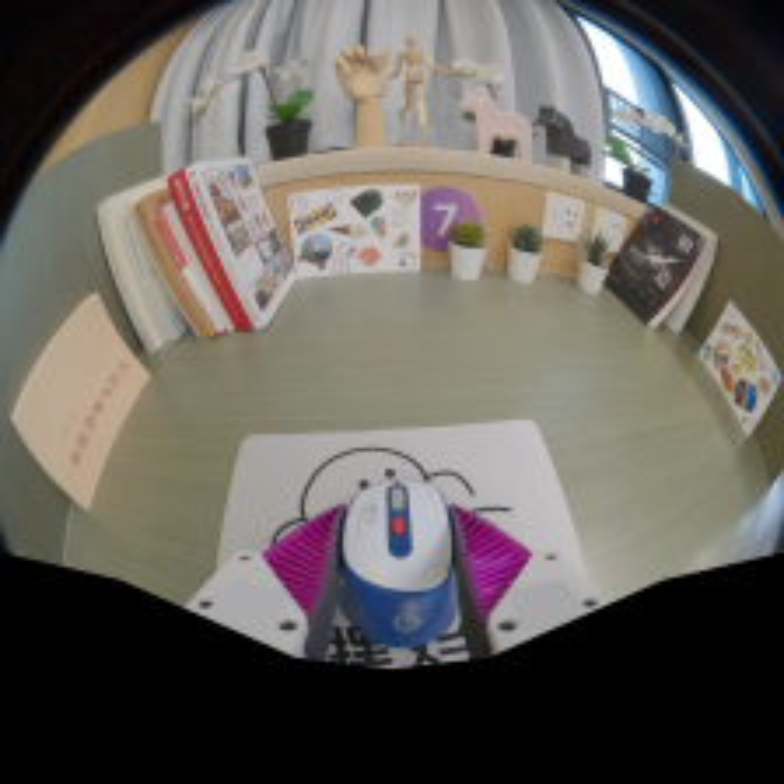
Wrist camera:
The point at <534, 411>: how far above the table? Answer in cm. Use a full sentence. The point at <534, 411> is 0.0 centimeters above the table.
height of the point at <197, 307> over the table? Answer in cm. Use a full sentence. Measured up from the table, the point at <197, 307> is at 4.9 centimeters.
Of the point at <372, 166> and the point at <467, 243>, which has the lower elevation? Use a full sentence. Of the point at <372, 166> and the point at <467, 243>, the point at <467, 243> is lower.
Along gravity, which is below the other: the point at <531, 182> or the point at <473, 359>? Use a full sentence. Of the point at <531, 182> and the point at <473, 359>, the point at <473, 359> is lower.
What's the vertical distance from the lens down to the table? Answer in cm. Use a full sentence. The lens's height over the table is 20.4 centimeters.
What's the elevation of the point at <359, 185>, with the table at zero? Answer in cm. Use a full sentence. Relative to the table, the height of the point at <359, 185> is 15.0 centimeters.
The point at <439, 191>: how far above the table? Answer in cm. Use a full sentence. Relative to the table, the height of the point at <439, 191> is 13.7 centimeters.
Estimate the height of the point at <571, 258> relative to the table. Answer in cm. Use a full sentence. Relative to the table, the height of the point at <571, 258> is 3.9 centimeters.
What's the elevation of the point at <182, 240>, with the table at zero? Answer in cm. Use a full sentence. Relative to the table, the height of the point at <182, 240> is 14.6 centimeters.
